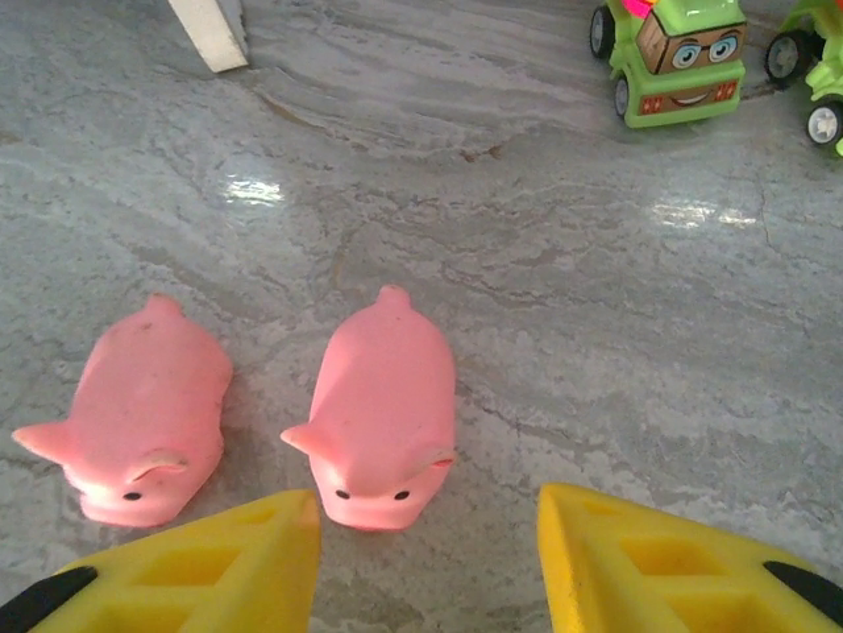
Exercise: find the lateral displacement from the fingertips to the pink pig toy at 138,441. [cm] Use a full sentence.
The sideways correction needed to align the end effector with the pink pig toy at 138,441 is 5.7 centimetres left.
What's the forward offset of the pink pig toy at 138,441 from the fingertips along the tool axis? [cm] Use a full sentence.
The forward offset of the pink pig toy at 138,441 from the gripper's fingertips along the tool axis is 1.2 centimetres.
